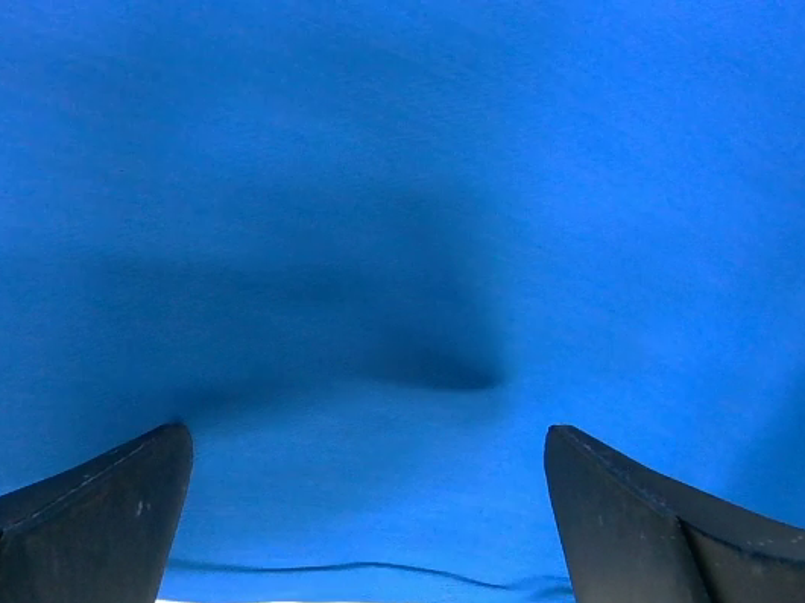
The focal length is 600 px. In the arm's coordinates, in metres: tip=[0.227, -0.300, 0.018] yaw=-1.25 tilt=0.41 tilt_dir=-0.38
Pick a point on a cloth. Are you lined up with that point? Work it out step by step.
Cloth: at (372, 242)
Going straight down, the gripper lands at: (349, 398)
Error right in the picture ≈ 0.008 m
Error up in the picture ≈ 0.045 m
Picture right, in the arm's axes = (cos(yaw), sin(yaw)) = (cos(-1.25), sin(-1.25)) = (0.315, -0.949)
Picture up, in the arm's axes = (-sin(yaw), cos(yaw)) = (0.949, 0.315)
Move = error right * picture right + error up * picture up = 0.008 * (0.315, -0.949) + 0.045 * (0.949, 0.315) = (0.045, 0.007) m
Target = tip + move = (0.227, -0.300) + (0.045, 0.007) = (0.272, -0.293) m
Length of the move = sqrt(0.045^2 + 0.007^2) = 0.046 m
Lined up (within 0.02 m)? 0.046 >= 0.02, so no
